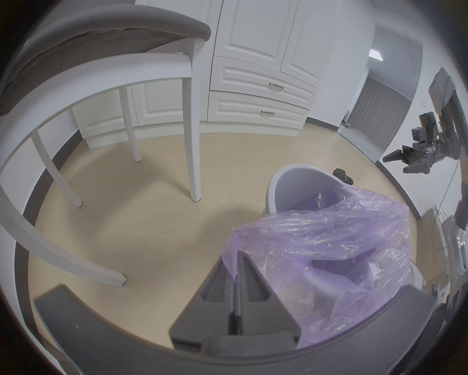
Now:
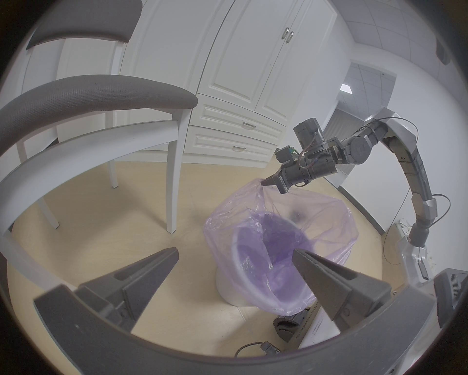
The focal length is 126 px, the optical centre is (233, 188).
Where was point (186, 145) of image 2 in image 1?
[209, 112]
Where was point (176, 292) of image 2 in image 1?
[198, 266]
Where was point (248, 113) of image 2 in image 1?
[273, 73]
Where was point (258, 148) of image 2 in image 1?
[289, 113]
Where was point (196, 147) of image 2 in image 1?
[220, 114]
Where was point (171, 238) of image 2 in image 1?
[196, 207]
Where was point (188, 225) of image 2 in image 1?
[215, 192]
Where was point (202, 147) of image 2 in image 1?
[227, 113]
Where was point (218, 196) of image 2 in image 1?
[247, 163]
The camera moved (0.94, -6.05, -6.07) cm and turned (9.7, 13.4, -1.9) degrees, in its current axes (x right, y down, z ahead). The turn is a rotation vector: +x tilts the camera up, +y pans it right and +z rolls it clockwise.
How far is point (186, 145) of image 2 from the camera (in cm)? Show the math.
In image 1: (209, 112)
Lens distortion: too large to triangulate
Estimated depth ~ 74.3 cm
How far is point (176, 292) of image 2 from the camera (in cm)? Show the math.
In image 1: (198, 266)
Lens distortion: too large to triangulate
Estimated depth ~ 27.9 cm
